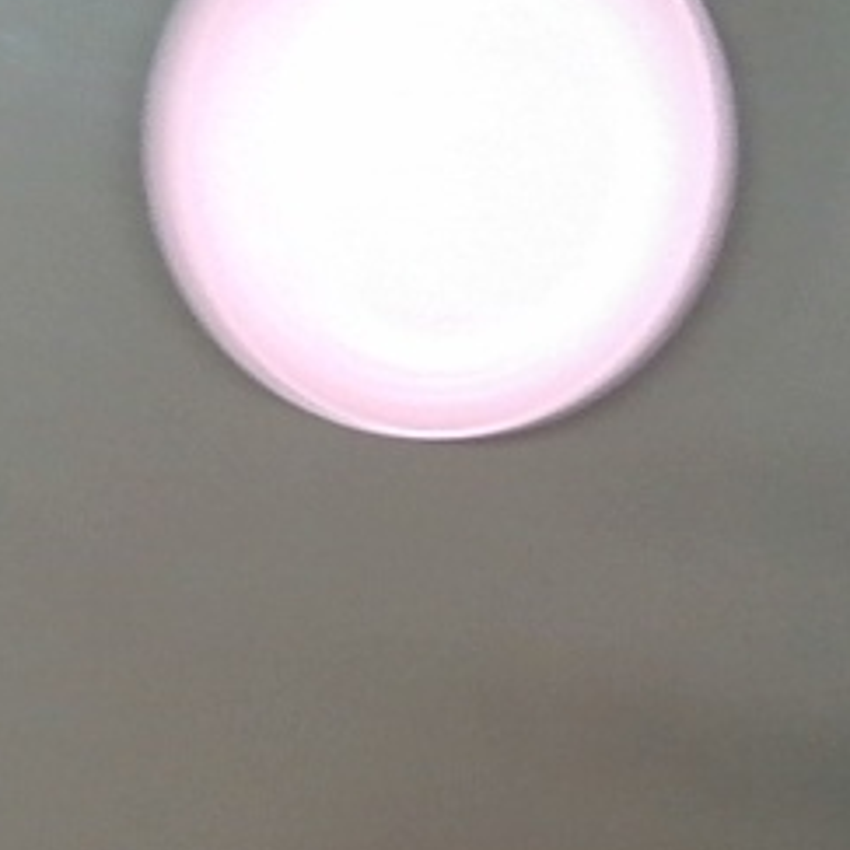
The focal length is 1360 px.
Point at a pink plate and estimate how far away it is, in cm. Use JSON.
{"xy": [442, 131], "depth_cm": 48.1}
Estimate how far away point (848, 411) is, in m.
0.51
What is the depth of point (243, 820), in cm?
58.4
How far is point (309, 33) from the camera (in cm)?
47.6
